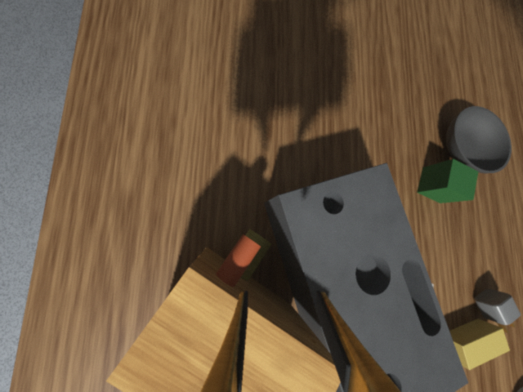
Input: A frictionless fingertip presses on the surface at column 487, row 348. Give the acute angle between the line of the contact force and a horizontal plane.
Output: approx. 90 deg
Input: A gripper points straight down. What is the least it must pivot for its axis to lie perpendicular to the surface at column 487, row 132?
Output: approx. 50 deg
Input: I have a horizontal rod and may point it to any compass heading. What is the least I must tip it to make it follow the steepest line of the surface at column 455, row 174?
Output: approx. 0 deg
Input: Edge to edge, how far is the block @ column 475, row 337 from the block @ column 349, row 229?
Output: approx. 5.1 cm
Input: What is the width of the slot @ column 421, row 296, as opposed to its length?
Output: approx. 2.0 cm
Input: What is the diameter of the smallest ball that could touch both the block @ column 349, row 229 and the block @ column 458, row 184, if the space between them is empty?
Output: approx. 9.1 cm
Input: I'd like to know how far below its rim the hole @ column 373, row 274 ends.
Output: approx. 1.5 cm
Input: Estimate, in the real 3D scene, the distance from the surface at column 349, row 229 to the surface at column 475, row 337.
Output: approx. 21.7 cm
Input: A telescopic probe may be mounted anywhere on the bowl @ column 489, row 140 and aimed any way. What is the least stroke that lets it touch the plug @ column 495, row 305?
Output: approx. 14.6 cm
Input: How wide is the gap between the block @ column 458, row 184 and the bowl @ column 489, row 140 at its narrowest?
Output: approx. 1.3 cm
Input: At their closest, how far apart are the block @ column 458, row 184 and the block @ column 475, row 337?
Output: approx. 14.9 cm
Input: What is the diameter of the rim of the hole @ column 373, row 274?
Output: approx. 3.3 cm
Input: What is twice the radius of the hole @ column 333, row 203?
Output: approx. 1.9 cm
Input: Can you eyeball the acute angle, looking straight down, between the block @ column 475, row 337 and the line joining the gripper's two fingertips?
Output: approx. 13 deg
